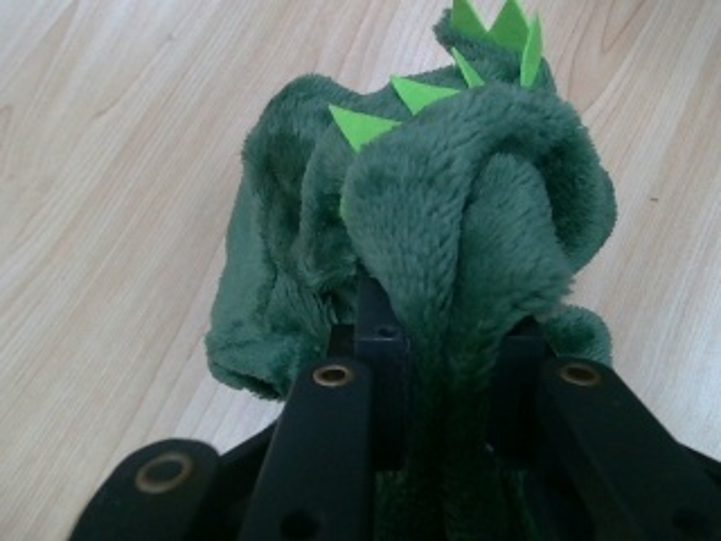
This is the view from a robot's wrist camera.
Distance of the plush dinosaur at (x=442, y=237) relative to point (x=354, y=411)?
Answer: Best guess: 0.034 m.
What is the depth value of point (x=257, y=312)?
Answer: It's roughly 0.139 m from the lens.
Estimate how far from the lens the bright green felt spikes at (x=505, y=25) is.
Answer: About 0.126 m.
